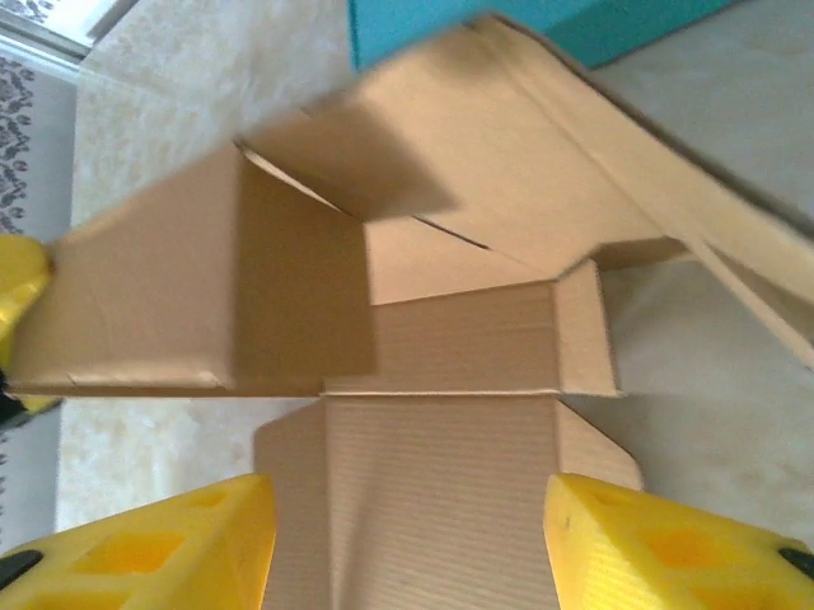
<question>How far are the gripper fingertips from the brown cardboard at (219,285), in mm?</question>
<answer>56</answer>
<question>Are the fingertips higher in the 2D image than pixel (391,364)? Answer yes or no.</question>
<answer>no</answer>
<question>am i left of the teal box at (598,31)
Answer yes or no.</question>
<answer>yes</answer>
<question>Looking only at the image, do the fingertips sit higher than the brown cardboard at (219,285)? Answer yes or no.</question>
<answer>no</answer>
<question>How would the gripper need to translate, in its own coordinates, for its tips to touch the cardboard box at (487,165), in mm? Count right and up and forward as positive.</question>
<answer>[+17, +53, +44]</answer>
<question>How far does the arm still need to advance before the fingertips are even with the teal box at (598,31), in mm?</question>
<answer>147</answer>
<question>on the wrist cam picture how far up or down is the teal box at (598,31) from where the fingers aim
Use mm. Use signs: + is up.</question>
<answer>+86</answer>
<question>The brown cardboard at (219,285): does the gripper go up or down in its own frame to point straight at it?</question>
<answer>up</answer>
